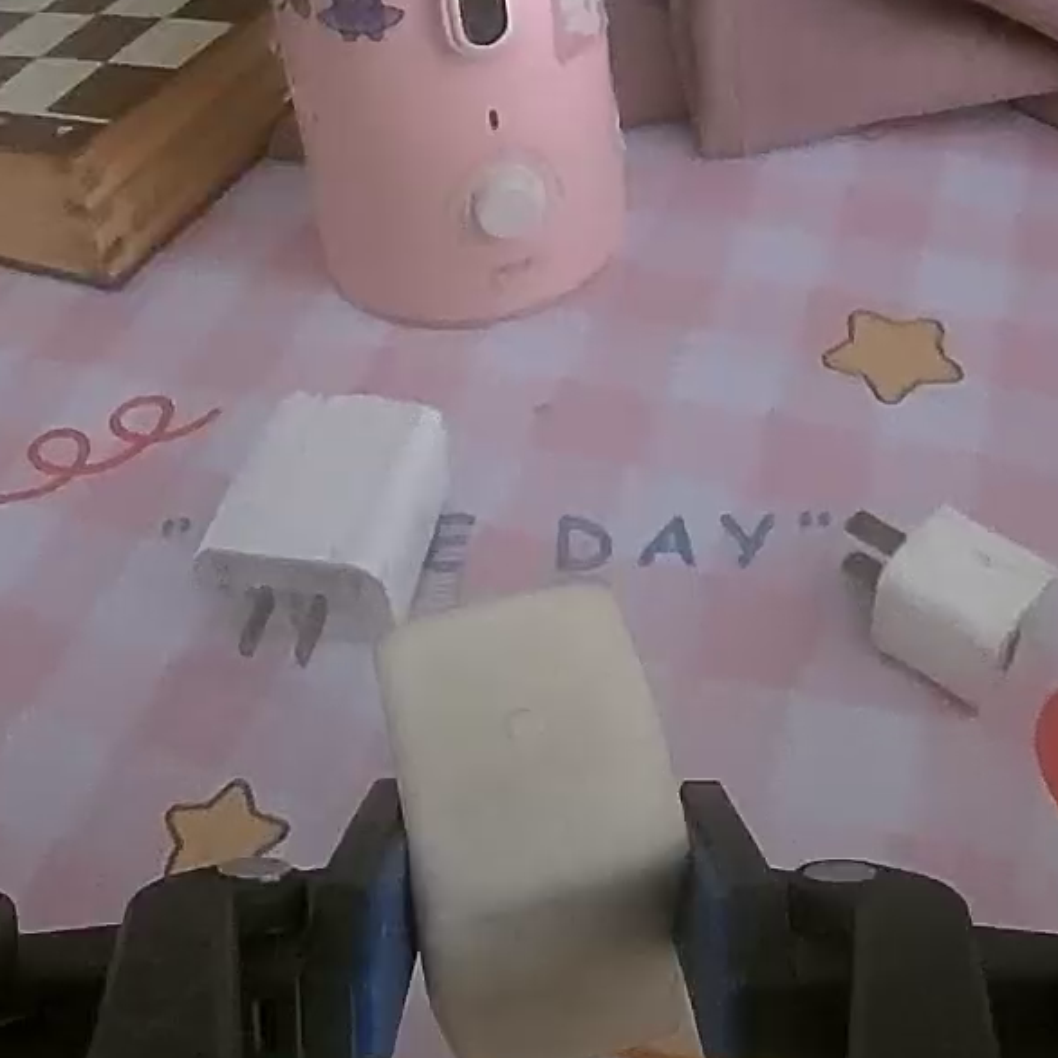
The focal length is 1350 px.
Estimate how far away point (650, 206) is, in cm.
38.8
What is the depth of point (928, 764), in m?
0.252
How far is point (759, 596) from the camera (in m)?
0.286
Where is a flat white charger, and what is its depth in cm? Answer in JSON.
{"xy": [324, 511], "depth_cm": 28.1}
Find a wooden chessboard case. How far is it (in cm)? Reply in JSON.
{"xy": [62, 87], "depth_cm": 38.6}
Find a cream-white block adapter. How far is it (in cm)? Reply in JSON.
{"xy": [540, 827], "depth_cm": 12.3}
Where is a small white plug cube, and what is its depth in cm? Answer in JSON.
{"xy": [965, 602], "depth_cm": 24.8}
